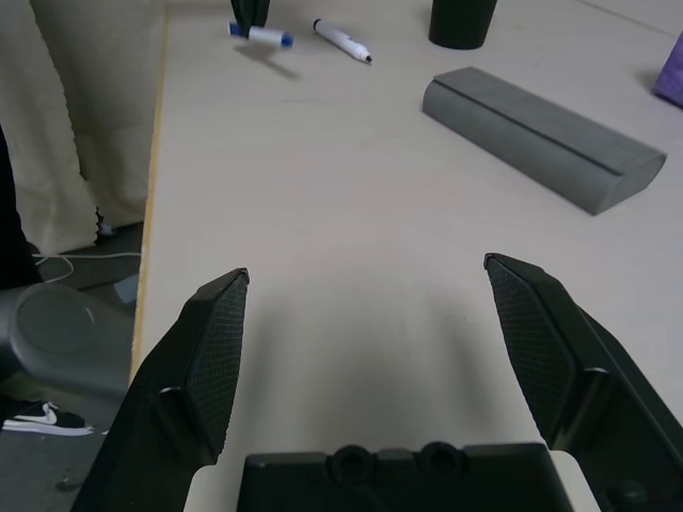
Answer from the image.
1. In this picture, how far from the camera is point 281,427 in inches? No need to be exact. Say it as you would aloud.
six inches
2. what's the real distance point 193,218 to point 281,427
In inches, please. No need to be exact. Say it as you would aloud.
five inches
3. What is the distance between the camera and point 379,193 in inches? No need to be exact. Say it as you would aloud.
ten inches
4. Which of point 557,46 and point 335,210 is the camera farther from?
point 557,46
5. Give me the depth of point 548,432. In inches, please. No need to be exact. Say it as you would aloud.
four inches
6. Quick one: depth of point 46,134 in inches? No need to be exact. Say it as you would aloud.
forty-one inches
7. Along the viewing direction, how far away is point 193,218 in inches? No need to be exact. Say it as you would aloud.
nine inches
